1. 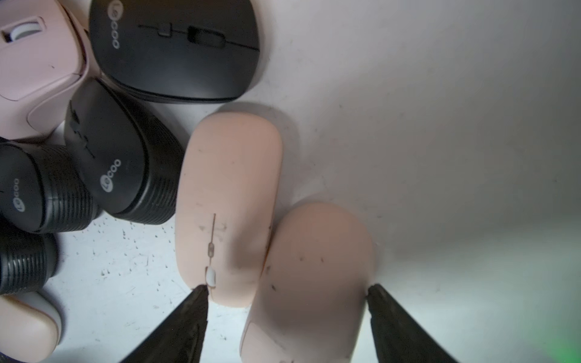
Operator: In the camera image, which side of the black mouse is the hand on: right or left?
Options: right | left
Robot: right
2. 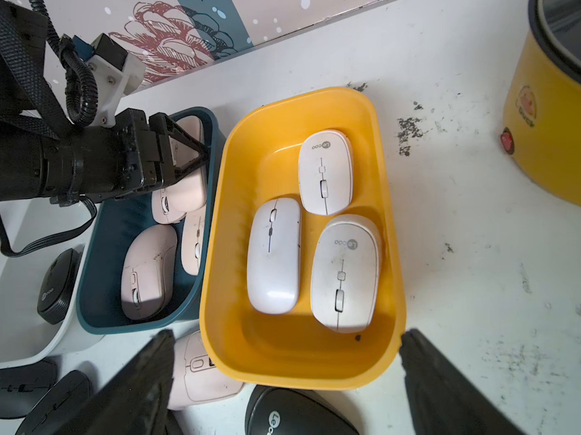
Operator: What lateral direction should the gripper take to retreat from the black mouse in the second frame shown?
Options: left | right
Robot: right
